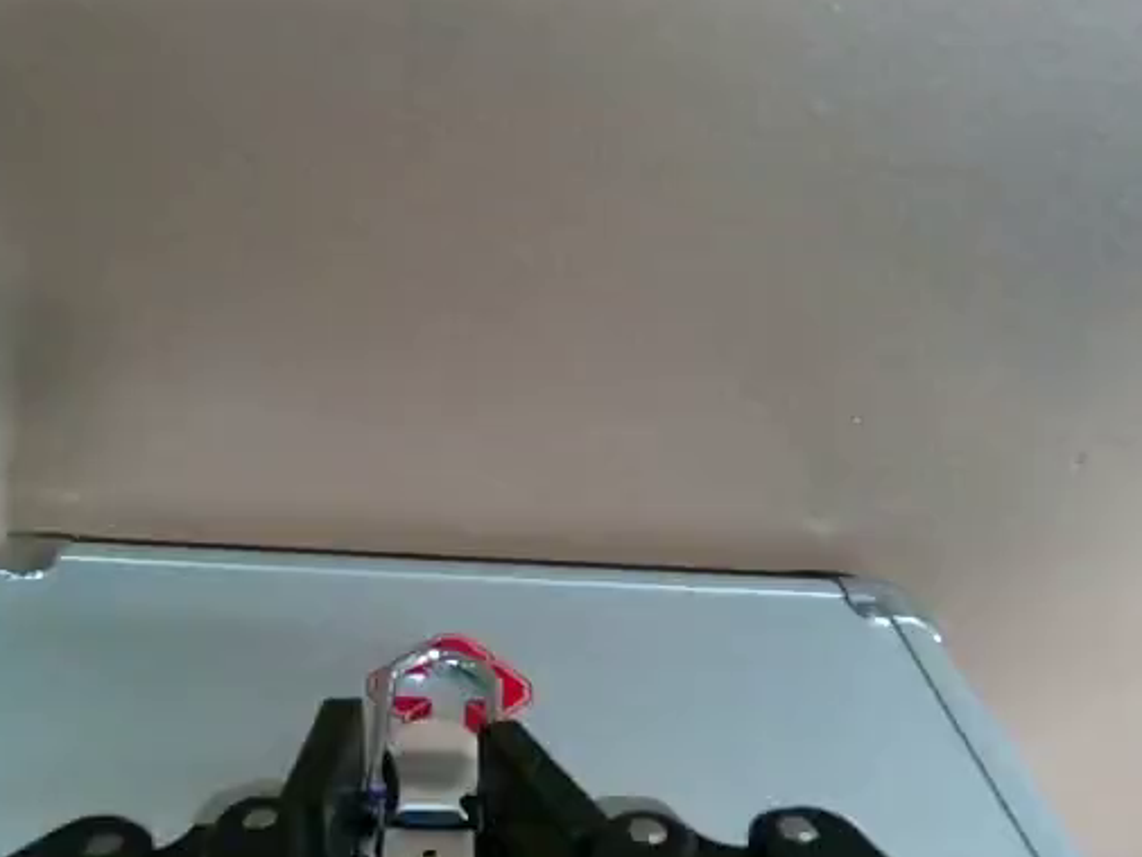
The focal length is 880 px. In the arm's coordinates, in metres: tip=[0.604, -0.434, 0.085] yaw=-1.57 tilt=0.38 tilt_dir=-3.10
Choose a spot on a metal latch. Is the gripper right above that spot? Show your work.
Metal latch: at (433, 794)
Spot straight below the gripper: (434, 749)
Error right in the image ~ -0.001 m
Error up in the image ~ -0.003 m
Image right, in the arm's axes = (cos(yaw), sin(yaw)) = (cos(-1.57), sin(-1.57)) = (0.001, -1.000)
Image up, in the arm's axes = (-sin(yaw), cos(yaw)) = (1.000, 0.001)
Move = error right * image right + error up * image up = -0.001 * (0.001, -1.000) + (-0.003) * (1.000, 0.001) = (-0.003, 0.001) m
Goal = tip + move = (0.604, -0.434) + (-0.003, 0.001) = (0.601, -0.433) m
Length of the move = sqrt((-0.003)**2 + 0.001**2) = 0.003 m
Lined up (within 0.02 m)? 0.003 < 0.02, so yes
